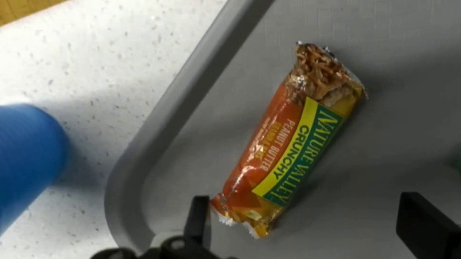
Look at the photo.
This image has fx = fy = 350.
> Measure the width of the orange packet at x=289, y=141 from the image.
1.6 in
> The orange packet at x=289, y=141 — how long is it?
4.8 in
